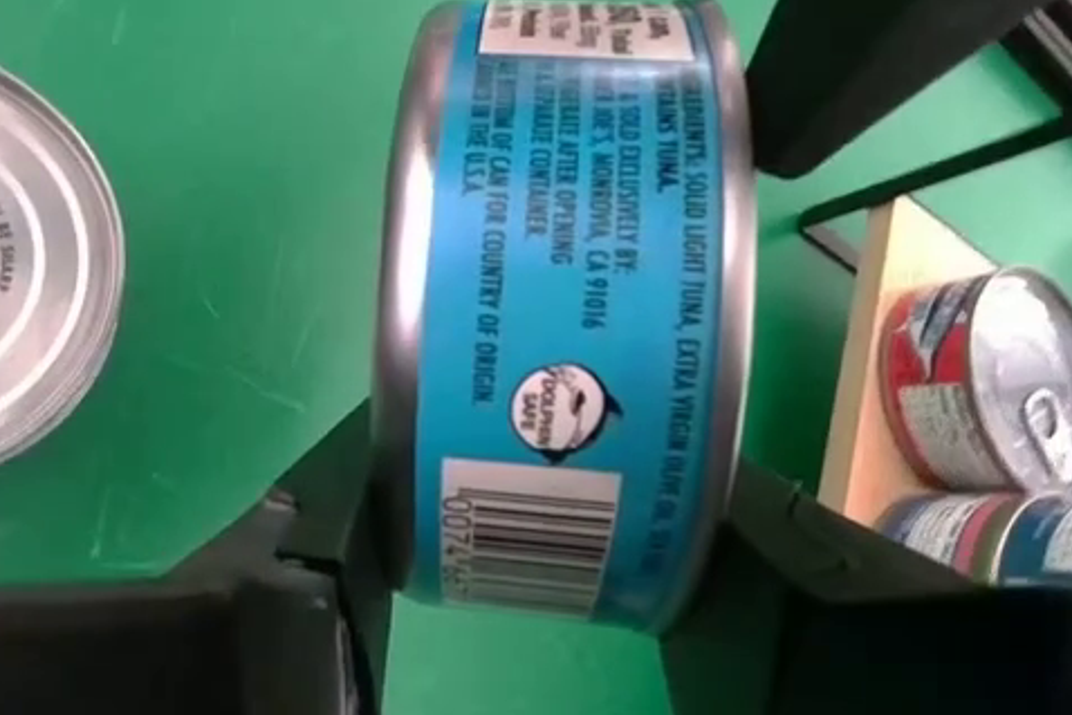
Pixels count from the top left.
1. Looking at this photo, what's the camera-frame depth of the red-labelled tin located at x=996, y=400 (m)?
0.248 metres or so.
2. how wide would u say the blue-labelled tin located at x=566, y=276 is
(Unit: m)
Around 0.034 metres across.
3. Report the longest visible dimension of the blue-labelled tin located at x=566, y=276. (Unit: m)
I'd guess 0.068 metres.
